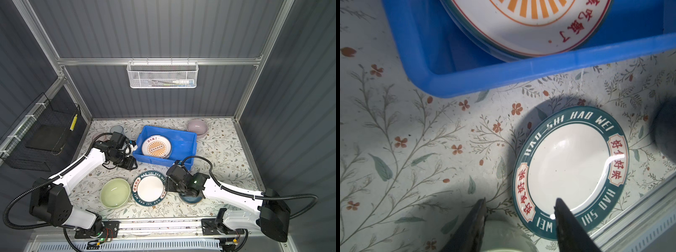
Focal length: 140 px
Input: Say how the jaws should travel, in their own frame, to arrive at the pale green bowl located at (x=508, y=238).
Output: left: 1.0 centimeters, then down: 9.1 centimeters, then forward: 2.9 centimeters
